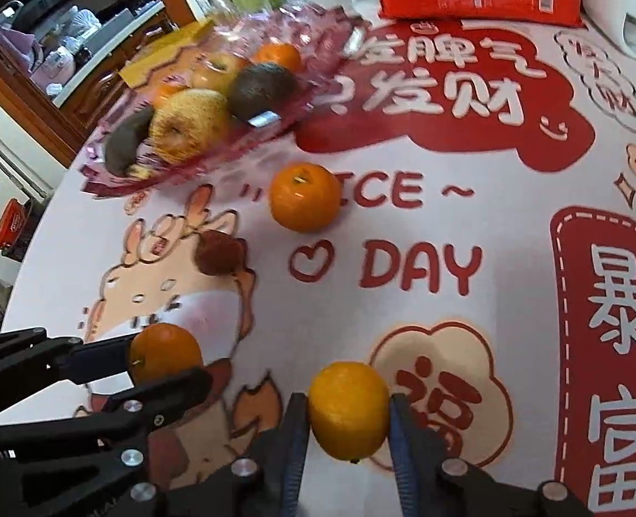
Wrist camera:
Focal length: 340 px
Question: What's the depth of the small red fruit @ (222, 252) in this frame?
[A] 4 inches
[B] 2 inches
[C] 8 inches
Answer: C

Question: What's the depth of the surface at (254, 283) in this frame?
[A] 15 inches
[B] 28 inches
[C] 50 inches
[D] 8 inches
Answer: D

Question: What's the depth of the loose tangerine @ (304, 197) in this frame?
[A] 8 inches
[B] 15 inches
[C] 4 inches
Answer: A

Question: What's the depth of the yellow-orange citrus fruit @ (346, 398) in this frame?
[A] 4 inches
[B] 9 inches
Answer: A

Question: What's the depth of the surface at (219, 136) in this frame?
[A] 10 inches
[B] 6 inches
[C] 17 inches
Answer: A

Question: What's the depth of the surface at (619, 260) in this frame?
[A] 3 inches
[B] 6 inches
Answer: B

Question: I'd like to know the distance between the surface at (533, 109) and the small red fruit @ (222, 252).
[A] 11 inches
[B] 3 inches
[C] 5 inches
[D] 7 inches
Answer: A

